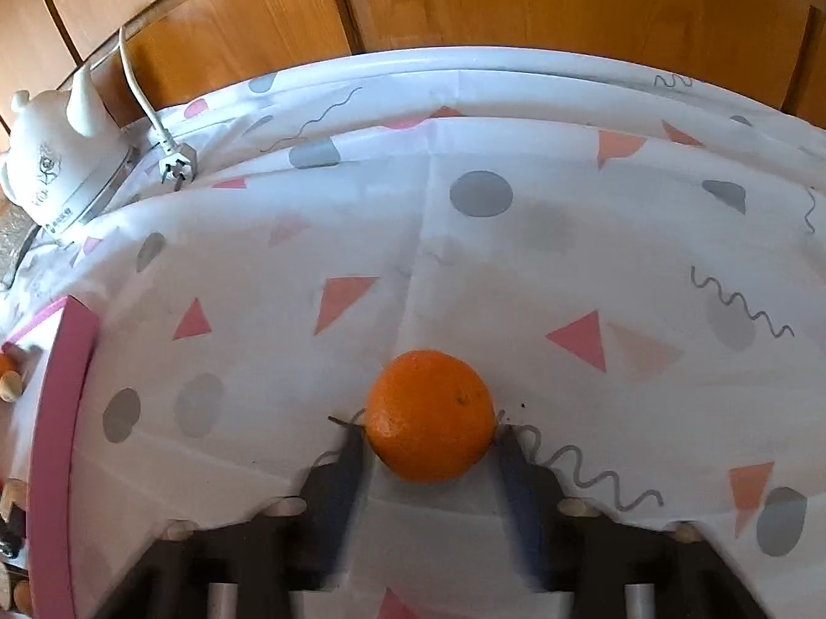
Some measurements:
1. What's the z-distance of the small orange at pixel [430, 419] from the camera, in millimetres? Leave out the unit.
102
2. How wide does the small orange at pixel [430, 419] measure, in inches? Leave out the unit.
1.5
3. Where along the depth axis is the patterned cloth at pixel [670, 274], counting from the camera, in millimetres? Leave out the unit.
144
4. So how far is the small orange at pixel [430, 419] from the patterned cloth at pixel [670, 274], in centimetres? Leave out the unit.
12.6
